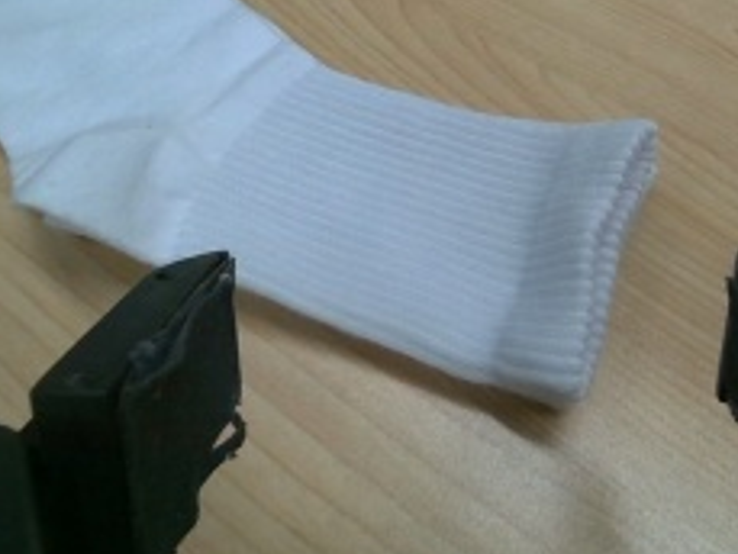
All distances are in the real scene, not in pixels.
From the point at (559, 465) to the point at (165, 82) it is 147 millimeters.
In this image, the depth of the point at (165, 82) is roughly 202 millimeters.
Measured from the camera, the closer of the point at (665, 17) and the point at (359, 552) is the point at (359, 552).
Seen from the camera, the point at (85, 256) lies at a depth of 191 millimeters.
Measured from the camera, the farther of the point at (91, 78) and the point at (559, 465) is the point at (91, 78).
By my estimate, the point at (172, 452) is 78 millimeters from the camera.
